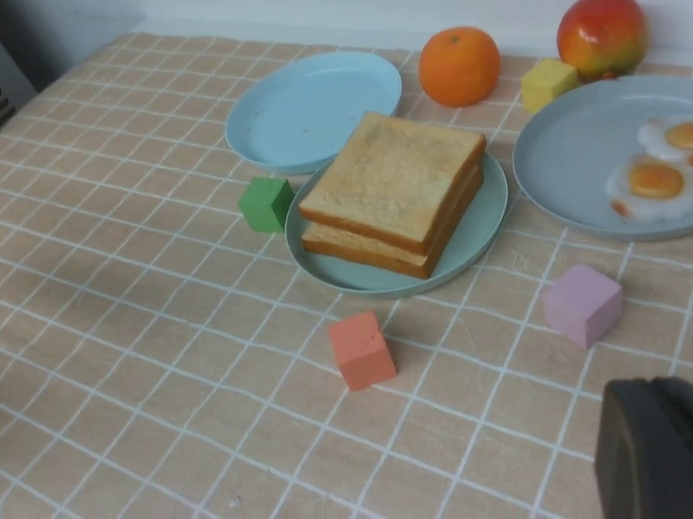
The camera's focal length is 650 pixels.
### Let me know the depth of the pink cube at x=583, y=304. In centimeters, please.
I'd estimate 40.0 centimeters.

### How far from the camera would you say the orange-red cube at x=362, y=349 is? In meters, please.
Close to 0.425 meters.

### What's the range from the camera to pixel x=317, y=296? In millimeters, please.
That's 515 millimeters.

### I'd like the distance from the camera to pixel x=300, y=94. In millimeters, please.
717 millimeters from the camera.

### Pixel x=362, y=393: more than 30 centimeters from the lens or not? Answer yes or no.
Yes

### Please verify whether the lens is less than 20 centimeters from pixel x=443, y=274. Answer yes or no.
No

